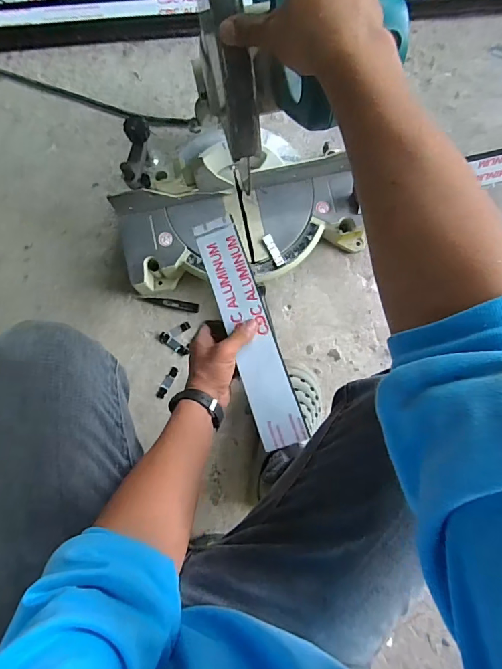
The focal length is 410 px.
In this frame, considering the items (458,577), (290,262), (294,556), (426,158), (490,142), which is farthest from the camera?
(490,142)

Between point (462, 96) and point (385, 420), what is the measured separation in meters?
0.937

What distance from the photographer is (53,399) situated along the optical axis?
16.14 inches

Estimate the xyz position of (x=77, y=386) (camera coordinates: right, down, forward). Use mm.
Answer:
(-183, 55, 430)

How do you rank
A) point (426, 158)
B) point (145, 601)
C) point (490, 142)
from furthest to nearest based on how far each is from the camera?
point (490, 142) → point (145, 601) → point (426, 158)

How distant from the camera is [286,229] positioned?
0.756 meters

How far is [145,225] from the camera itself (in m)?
0.753

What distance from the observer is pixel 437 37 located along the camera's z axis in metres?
0.872

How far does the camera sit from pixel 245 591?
373 mm

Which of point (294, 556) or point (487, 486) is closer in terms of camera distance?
point (487, 486)

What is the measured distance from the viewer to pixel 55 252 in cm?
82.1

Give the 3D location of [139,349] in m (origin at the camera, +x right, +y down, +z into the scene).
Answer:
(-0.223, 0.030, 0.811)

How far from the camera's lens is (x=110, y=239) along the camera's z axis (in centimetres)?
83.1

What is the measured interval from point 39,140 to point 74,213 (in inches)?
7.12

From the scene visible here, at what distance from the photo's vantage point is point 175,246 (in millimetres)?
750

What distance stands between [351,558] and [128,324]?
614 millimetres

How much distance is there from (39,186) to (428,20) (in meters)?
0.900

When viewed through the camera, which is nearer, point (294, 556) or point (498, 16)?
point (294, 556)

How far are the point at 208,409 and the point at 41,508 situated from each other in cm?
20.1

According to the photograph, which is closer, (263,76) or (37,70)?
(263,76)

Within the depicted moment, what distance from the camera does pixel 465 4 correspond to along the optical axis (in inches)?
33.87

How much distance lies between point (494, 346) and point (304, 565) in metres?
0.259

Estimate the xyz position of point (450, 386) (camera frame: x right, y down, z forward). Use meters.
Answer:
(0.094, 0.024, 0.191)
